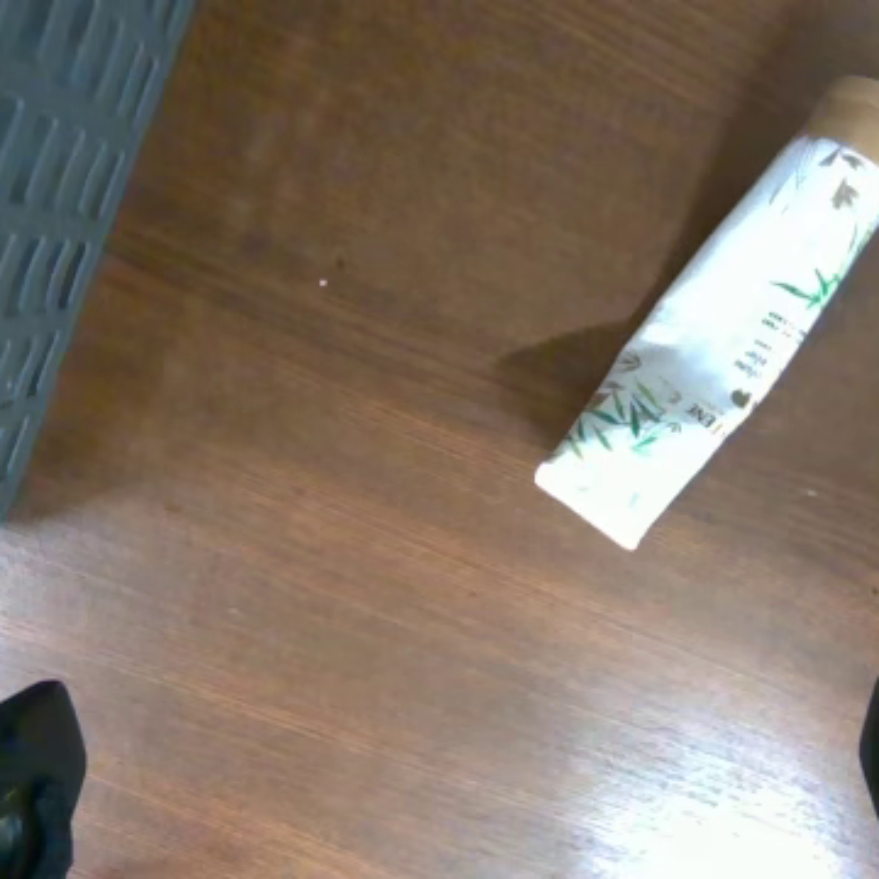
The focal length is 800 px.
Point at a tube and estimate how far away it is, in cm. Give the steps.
Position in the image: (706, 355)
Opposite edges: (688, 266), (798, 347)
Span in pixels = sqrt((798 - 688)^2 + (347 - 266)^2) = 137 px
Real span: about 5.9 cm
Depth = focal length * real span / span in pixels = 800 * 5.9 / 137 = 34.5 cm
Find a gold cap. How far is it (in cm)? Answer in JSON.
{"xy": [870, 118], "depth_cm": 30.4}
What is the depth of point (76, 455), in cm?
36.1
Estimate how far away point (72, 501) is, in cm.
36.4
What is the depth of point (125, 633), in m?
0.37
